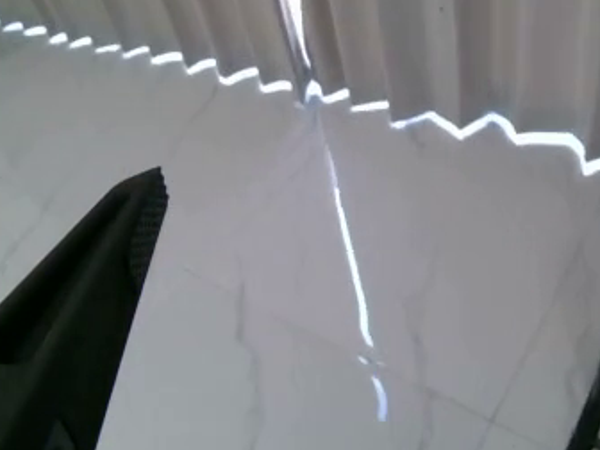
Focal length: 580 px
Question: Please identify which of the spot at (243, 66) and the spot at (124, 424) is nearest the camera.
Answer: The spot at (124, 424).

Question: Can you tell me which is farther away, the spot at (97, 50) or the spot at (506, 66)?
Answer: The spot at (97, 50).

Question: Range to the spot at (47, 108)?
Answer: 206 centimetres.

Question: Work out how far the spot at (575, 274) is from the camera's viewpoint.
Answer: 123 centimetres.

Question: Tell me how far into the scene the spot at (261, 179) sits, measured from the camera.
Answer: 160 centimetres.

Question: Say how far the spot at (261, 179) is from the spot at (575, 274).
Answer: 83 centimetres.

